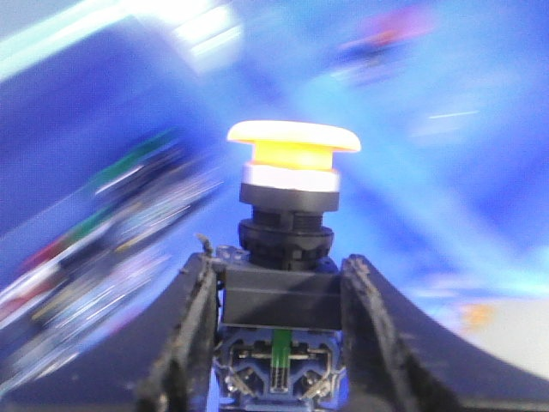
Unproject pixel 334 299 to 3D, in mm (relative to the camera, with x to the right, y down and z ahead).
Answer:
(15, 28, 104)

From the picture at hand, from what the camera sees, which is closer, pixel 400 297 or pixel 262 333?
pixel 400 297

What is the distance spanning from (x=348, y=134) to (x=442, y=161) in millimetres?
352

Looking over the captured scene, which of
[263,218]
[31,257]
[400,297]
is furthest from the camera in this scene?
[31,257]

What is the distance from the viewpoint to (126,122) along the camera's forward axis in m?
0.38

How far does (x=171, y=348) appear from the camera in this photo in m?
0.07

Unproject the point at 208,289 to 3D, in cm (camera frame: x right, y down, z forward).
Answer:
(-1.5, 2.3, 9.2)

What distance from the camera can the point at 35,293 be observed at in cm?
33.9

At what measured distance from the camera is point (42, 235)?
1.237 feet

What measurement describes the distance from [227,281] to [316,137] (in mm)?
40

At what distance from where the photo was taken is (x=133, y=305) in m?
0.34

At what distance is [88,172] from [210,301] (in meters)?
0.34

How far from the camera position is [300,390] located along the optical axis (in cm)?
10.6

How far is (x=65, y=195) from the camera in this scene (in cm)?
38.7

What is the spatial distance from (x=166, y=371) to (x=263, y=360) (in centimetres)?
4.6

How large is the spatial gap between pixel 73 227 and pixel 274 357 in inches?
12.61

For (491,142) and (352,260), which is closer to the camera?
(352,260)

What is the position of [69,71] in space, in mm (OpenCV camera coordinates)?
(-148, -83, 305)

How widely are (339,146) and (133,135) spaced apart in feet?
1.05

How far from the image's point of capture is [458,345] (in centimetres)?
6.4

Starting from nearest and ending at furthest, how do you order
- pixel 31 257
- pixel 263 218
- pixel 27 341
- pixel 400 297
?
1. pixel 400 297
2. pixel 263 218
3. pixel 27 341
4. pixel 31 257

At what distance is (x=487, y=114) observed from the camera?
17.62 inches
